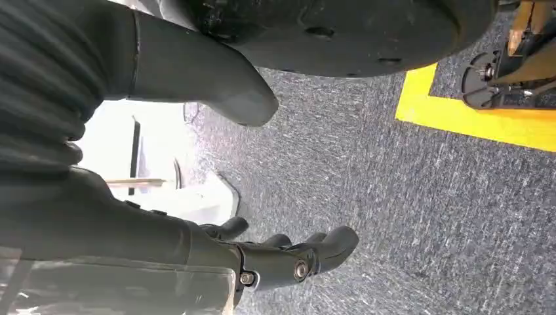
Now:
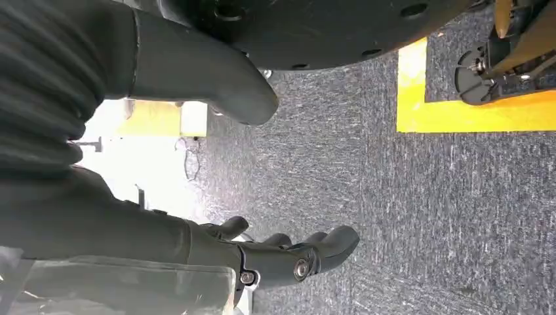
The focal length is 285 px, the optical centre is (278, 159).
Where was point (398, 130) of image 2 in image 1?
[396, 117]
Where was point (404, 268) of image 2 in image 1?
[371, 246]
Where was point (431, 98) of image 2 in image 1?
[436, 92]
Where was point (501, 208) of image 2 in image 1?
[470, 210]
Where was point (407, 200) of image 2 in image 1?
[388, 185]
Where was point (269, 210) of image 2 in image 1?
[258, 167]
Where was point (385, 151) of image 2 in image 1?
[379, 134]
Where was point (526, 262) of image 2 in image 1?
[477, 261]
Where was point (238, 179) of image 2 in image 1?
[234, 132]
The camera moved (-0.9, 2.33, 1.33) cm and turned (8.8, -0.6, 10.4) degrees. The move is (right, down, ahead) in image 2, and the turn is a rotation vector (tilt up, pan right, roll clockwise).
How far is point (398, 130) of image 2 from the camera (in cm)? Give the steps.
Same point in image 1: (396, 117)
Lens distortion: small
Corrected for the turn = (396, 117) rotated by (-8.8, 0.6, -10.4) degrees = (392, 140)
Shift in y = 140 - 130 = 10 px
Pixels from centre = 140 - 159 = -19 px
Depth = (focal length * move down - pixels from centre * move ahead) / shift = (285 * 2.33 - (-19) * 1.33) / 10 = (664.05 - (-25.27)) / 10 = 689.32 / 10 = 68.9 cm
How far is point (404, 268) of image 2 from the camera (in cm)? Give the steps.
Same point in image 1: (371, 246)
Lens distortion: small
Corrected for the turn = (371, 246) rotated by (-8.8, 0.6, -10.4) degrees = (399, 277)
Shift in y = 277 - 268 = 9 px, too small to triangulate
Depth ≈ 68.5 cm
